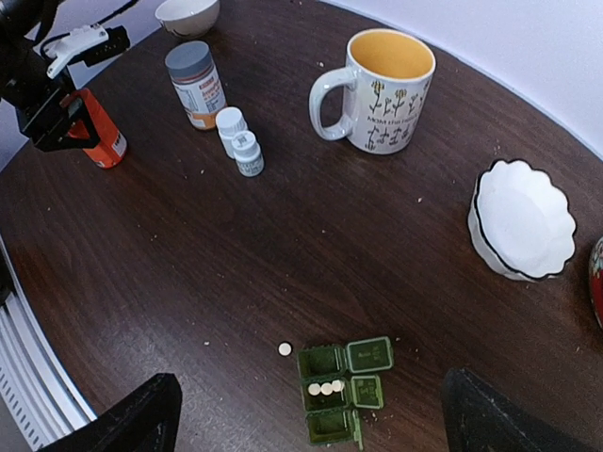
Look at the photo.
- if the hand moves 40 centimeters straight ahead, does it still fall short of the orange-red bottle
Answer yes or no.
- no
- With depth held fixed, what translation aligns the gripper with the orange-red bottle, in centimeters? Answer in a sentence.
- In the wrist camera view, aligning the jaws with the orange-red bottle takes a move of 25.9 centimeters to the left and 2.7 centimeters up.
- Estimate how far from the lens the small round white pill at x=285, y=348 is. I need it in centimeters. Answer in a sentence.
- The camera is separated from the small round white pill at x=285, y=348 by 27.7 centimeters.
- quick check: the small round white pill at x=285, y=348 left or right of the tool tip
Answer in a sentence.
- Compared with the jaws, the small round white pill at x=285, y=348 is off to the left.
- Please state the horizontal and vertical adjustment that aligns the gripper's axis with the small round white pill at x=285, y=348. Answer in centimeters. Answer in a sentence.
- To line the gripper up with the small round white pill at x=285, y=348 in its own frame, it should move 2.1 centimeters to the left and 12.9 centimeters down.
